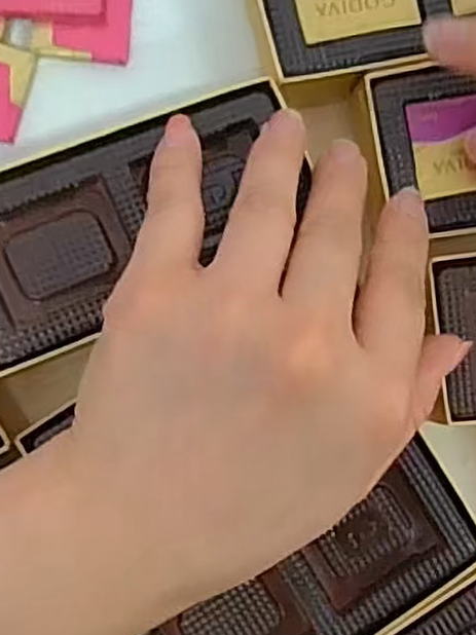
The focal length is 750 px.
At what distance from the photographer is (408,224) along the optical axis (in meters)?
0.23

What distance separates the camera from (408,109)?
0.786ft

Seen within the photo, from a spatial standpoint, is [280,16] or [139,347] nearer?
[139,347]

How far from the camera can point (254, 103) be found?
0.24 metres

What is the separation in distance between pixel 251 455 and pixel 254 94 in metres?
0.12

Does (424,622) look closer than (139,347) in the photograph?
No

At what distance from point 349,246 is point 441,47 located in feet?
0.21

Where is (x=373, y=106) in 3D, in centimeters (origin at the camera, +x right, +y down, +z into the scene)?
(4.4, -6.8, 23.8)

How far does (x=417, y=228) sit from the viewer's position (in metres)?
0.23

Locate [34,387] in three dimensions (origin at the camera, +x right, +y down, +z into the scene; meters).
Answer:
(-0.061, 0.022, 0.234)

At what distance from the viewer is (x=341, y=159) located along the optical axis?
0.765 ft

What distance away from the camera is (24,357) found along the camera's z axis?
22.7cm

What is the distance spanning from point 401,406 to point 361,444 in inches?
0.57

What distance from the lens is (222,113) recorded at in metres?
0.24

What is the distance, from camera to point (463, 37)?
208 millimetres

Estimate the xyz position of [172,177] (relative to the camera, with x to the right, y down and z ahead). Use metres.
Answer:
(-0.017, -0.038, 0.210)

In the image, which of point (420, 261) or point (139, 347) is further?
point (420, 261)

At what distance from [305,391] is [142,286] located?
4.8cm

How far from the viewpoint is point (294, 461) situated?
0.17 meters

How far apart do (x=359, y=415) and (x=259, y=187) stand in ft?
0.24

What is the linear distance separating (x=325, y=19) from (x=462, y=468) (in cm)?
16.3
